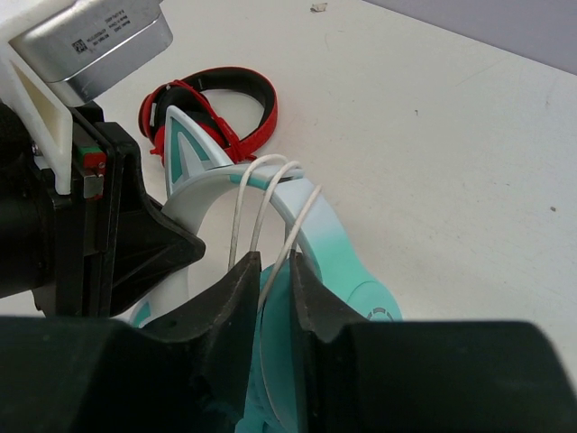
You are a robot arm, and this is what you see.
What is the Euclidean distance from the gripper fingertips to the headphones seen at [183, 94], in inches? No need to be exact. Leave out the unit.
14

